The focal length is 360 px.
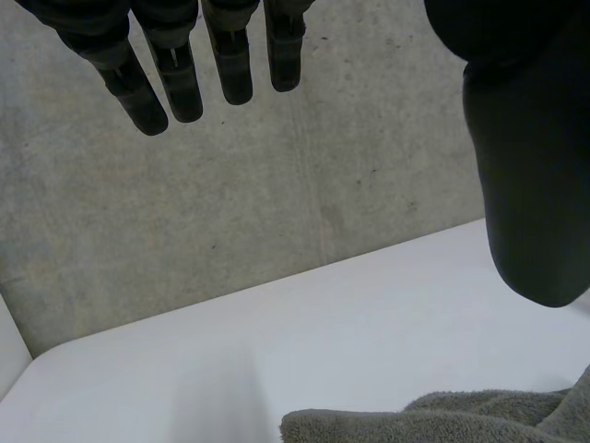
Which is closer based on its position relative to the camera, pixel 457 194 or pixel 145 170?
pixel 145 170

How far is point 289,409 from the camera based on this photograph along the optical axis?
1.261 feet

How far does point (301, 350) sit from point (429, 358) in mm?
160

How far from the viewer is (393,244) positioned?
777 mm

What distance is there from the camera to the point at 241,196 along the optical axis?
67.3cm

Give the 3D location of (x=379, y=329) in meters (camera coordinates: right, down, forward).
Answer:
(0.113, 0.143, 0.489)

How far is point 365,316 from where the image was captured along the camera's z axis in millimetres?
528

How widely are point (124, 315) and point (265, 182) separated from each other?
14.20 inches

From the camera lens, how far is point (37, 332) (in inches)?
25.14

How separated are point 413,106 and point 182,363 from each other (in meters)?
0.62

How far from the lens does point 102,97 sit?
1.900 feet

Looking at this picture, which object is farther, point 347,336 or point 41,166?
point 41,166

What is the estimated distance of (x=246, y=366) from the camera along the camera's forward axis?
1.545 ft

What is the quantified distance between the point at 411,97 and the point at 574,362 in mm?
525

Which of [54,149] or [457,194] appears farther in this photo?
[457,194]

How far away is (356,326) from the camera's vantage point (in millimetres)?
510

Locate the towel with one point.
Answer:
(433, 420)

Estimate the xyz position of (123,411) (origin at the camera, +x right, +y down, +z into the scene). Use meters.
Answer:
(-0.213, 0.230, 0.443)
